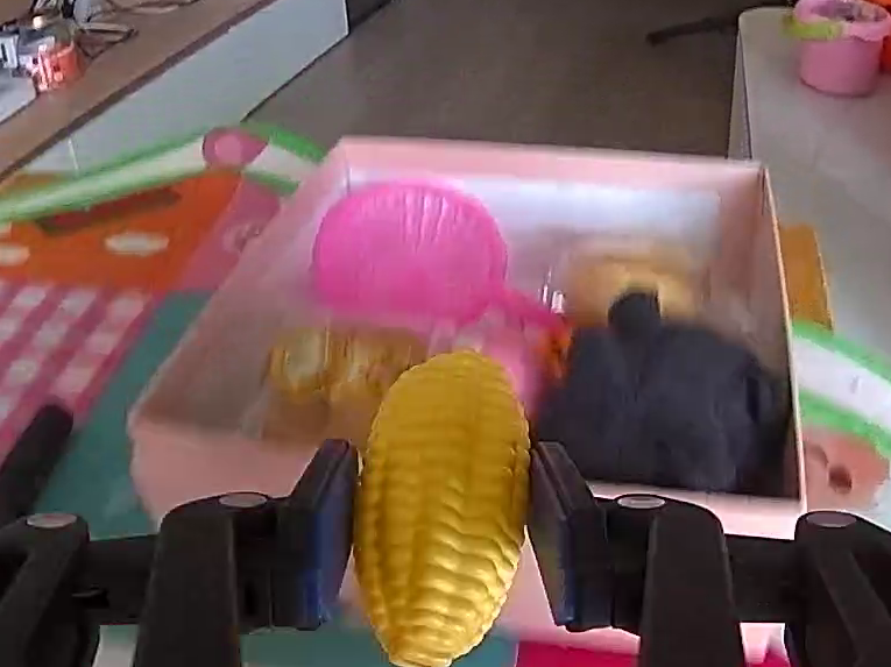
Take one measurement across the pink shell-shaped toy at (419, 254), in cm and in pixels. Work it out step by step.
Real size ≈ 8.5 cm
Edges: (311, 254), (508, 254)
Apparent size = 508 − 311 = 197 px
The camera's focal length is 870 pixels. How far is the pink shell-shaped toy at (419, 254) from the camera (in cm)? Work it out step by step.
Distance = focal length × real size ÷ apparent size = 870 × 8.5 ÷ 197 = 37.5 cm
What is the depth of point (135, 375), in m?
0.37
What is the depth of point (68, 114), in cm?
139.3
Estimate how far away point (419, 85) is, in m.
2.06
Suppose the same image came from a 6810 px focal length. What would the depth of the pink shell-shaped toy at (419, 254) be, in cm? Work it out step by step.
Distance = focal length × real size ÷ apparent size = 6810 × 8.5 ÷ 197 = 293.8 cm
